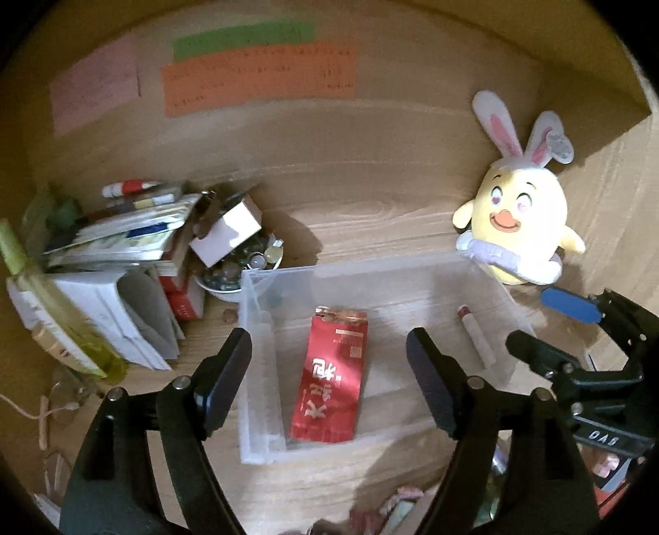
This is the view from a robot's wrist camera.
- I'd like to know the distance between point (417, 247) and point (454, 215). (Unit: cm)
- 8.4 centimeters.
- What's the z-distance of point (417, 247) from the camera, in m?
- 0.387 meters.
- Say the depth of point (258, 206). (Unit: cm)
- 30.2 centimeters.
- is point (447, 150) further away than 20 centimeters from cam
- Yes.
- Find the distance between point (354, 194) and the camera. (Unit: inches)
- 12.7 inches.
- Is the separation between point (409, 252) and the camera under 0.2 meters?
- No.
